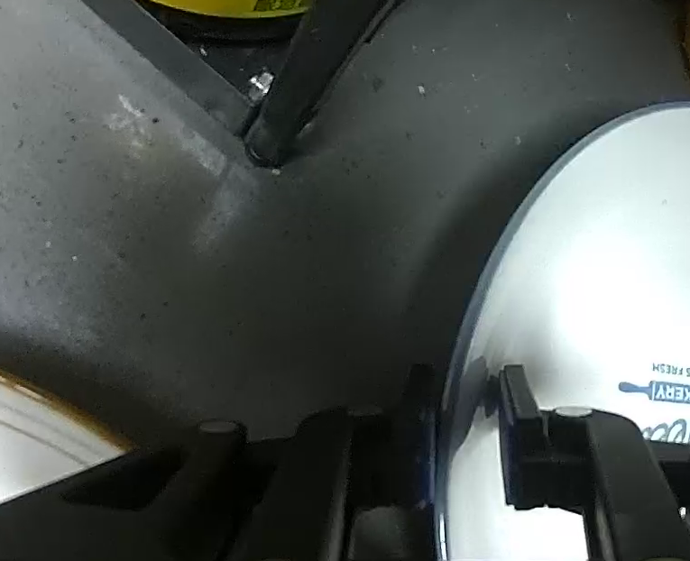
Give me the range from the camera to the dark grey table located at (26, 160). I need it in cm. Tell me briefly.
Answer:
14.6 centimetres or so.
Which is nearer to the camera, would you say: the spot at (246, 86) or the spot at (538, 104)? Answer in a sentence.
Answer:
Pretty sure it's the spot at (246, 86).
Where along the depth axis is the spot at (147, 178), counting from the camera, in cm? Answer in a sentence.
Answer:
That's 15.4 centimetres.
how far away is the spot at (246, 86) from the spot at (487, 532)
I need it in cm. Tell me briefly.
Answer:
roughly 11.7 centimetres
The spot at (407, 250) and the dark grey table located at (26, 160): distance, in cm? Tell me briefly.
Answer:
9.8 centimetres
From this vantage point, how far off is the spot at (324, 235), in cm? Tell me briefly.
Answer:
Estimated at 16.6 centimetres.
